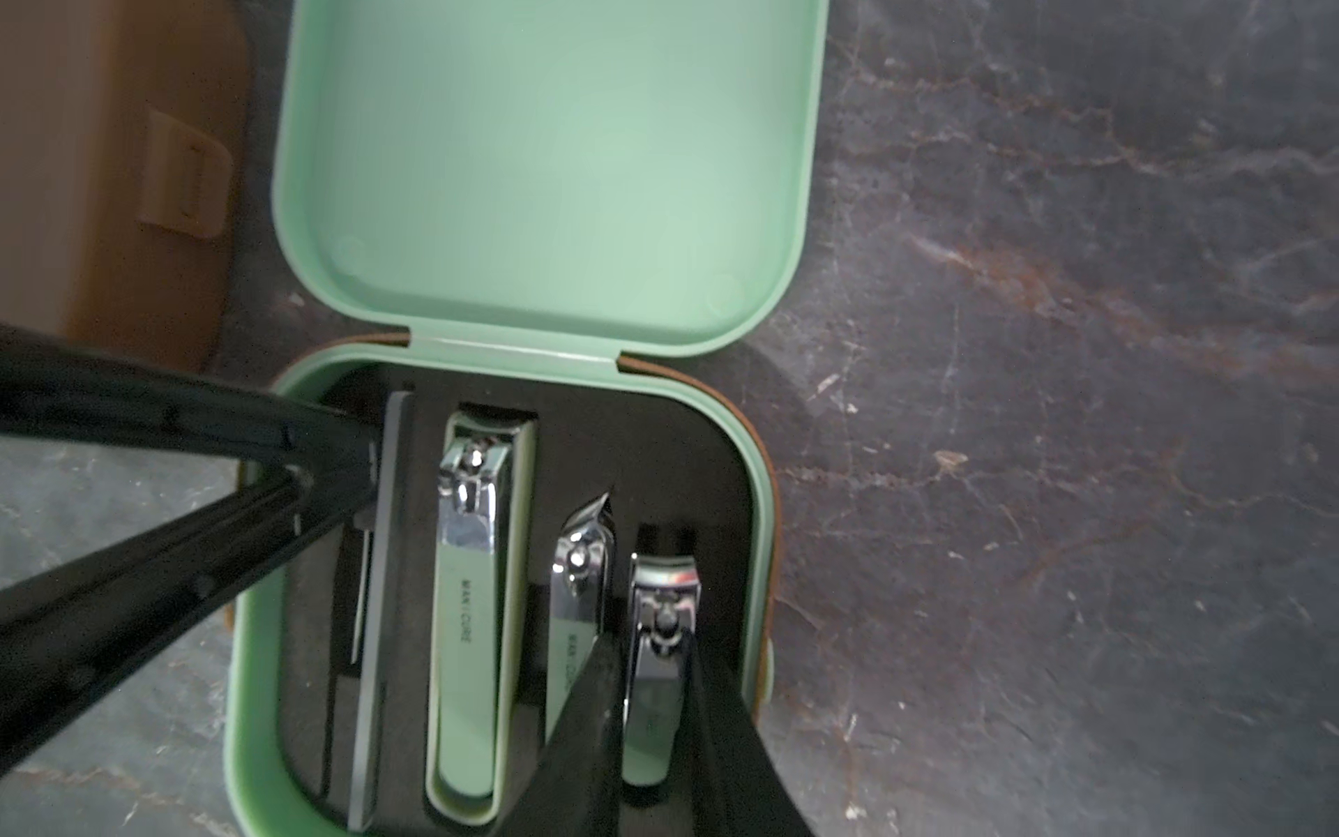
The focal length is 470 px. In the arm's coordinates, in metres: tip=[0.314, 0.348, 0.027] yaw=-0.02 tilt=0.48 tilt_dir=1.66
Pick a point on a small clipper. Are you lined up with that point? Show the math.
Small clipper: pixel (583, 553)
Going straight down, the gripper lands at: (665, 637)
Gap right in the picture ~ -0.016 m
Gap up in the picture ~ 0.023 m
Picture right, in the arm's axes = (cos(yaw), sin(yaw)) = (cos(-0.02), sin(-0.02)) = (1.000, -0.020)
Picture up, in the arm's axes = (-sin(yaw), cos(yaw)) = (0.020, 1.000)
Move = gap right * picture right + gap up * picture up = -0.016 * (1.000, -0.020) + 0.023 * (0.020, 1.000) = (-0.016, 0.023) m
Target = tip + move = (0.314, 0.348) + (-0.016, 0.023) = (0.298, 0.371) m
Distance to move = sqrt((-0.016)**2 + 0.023**2) = 0.028 m
Lined up (within 0.02 m)? 0.028 >= 0.02, so no
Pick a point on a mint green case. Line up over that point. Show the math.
Mint green case: pixel (541, 169)
Going straight down, the gripper lands at: (665, 637)
Gap right in the picture ~ -0.029 m
Gap up in the picture ~ 0.102 m
Picture right, in the arm's axes = (cos(yaw), sin(yaw)) = (cos(-0.02), sin(-0.02)) = (1.000, -0.020)
Picture up, in the arm's axes = (-sin(yaw), cos(yaw)) = (0.020, 1.000)
Move = gap right * picture right + gap up * picture up = -0.029 * (1.000, -0.020) + 0.102 * (0.020, 1.000) = (-0.027, 0.103) m
Target = tip + move = (0.314, 0.348) + (-0.027, 0.103) = (0.287, 0.451) m
Distance to move = sqrt((-0.027)**2 + 0.103**2) = 0.106 m
Lined up before the move (within 0.02 m)? 0.106 >= 0.02, so no
